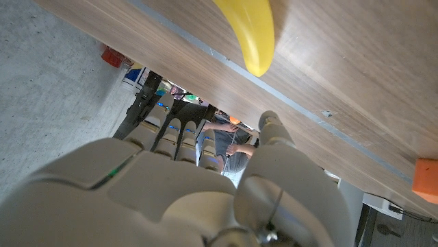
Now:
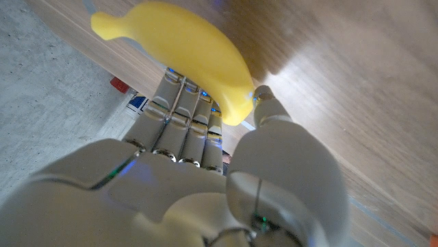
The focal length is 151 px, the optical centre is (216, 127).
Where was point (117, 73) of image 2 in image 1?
[109, 41]
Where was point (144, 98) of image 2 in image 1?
[139, 70]
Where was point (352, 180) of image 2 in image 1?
[349, 116]
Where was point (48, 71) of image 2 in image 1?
[35, 46]
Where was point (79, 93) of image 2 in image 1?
[72, 71]
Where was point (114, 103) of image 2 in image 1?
[109, 80]
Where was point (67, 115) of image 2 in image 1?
[65, 95]
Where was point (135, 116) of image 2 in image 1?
[133, 91]
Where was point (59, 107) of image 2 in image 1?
[56, 87]
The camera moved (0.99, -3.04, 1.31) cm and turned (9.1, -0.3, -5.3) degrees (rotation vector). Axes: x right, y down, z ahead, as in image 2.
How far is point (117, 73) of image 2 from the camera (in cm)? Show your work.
In image 1: (109, 41)
Lens distortion: small, but non-square pixels can throw off triangulation
Depth by eye ≈ 40.4 cm
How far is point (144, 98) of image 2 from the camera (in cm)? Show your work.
In image 1: (139, 70)
Lens distortion: small, but non-square pixels can throw off triangulation
Depth by eye ≈ 71.4 cm
